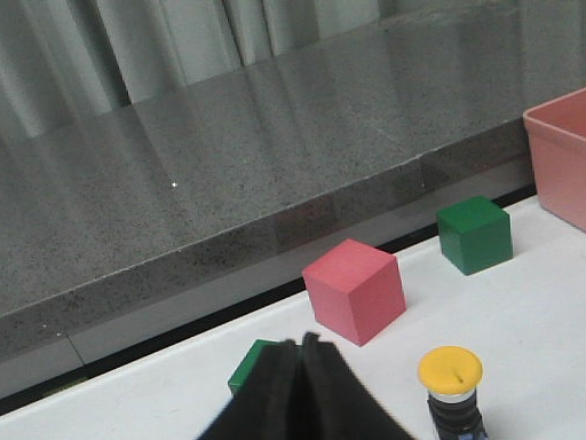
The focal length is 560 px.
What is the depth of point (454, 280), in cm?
52.1
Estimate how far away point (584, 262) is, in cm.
49.3
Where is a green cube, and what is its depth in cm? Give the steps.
Position in the image: (475, 240)
Edge pixels: (441, 247), (509, 221)
Apparent span = √((509 - 441)² + (247 - 221)²) = 73 px
Real span ≈ 6.8 cm
Distance from the camera = focal length · real span / apparent span = 560 · 6.8 / 73 = 52.2 cm
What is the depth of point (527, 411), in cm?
38.6
